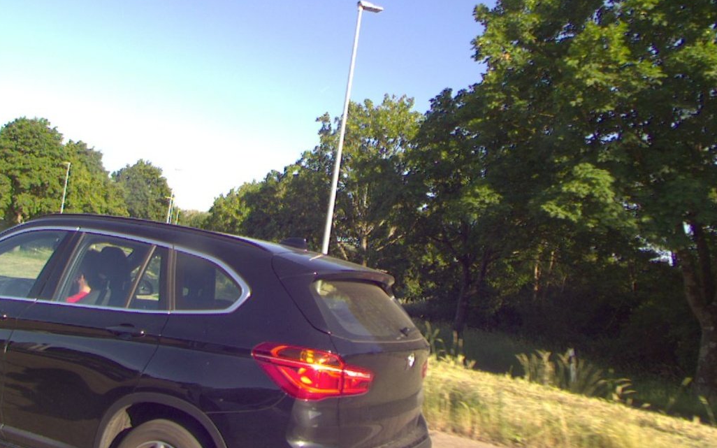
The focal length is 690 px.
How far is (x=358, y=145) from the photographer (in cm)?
4088

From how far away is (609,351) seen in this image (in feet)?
114

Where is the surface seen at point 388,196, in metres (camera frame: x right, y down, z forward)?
(1.21, -1.09, 29.62)

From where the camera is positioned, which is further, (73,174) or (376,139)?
(73,174)

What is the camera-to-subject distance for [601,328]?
131 feet

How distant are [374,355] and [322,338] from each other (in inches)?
13.3

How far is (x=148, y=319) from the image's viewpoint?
3.38 metres

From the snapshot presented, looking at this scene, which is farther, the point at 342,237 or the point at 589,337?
the point at 342,237

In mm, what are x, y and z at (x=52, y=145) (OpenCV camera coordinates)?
(-31846, -8008, 68882)

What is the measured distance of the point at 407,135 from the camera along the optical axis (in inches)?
1582

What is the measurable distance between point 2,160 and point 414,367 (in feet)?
241

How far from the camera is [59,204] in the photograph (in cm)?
6872

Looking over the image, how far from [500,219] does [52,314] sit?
20.6 meters

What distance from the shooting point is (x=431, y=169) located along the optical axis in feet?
94.5

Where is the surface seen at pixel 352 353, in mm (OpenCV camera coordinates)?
(-29, 521, 2886)

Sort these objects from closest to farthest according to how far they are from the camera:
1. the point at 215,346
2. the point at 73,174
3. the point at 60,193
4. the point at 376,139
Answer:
the point at 215,346 < the point at 376,139 < the point at 60,193 < the point at 73,174

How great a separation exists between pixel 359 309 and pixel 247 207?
5202 cm

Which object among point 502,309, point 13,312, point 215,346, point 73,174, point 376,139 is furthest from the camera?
point 73,174

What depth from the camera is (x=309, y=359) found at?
2987mm

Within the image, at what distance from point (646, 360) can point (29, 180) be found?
57.6m

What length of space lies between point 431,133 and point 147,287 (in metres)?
28.9

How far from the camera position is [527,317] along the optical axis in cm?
3949

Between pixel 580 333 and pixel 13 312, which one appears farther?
pixel 580 333
